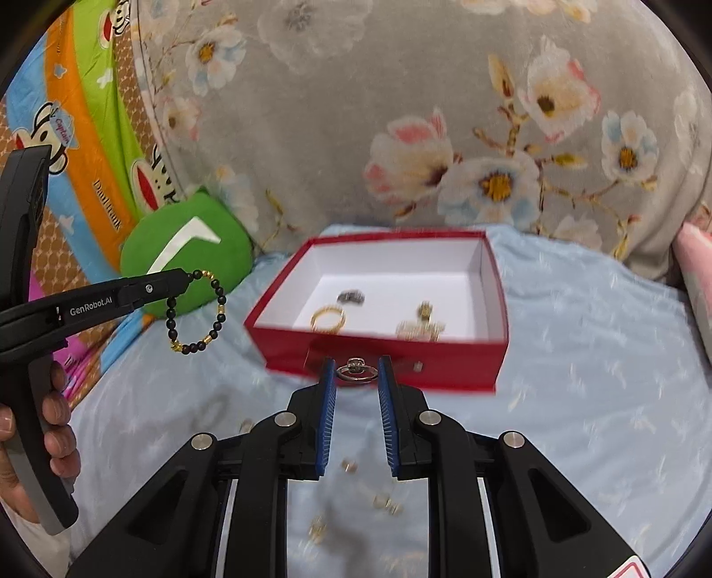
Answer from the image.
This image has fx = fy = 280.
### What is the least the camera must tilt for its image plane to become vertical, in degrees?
32°

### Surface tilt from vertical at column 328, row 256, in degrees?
2°

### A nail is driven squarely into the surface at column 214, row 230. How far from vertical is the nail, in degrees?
54°

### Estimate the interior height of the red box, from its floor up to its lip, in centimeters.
8.7 centimeters

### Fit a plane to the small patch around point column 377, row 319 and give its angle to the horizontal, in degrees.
5°

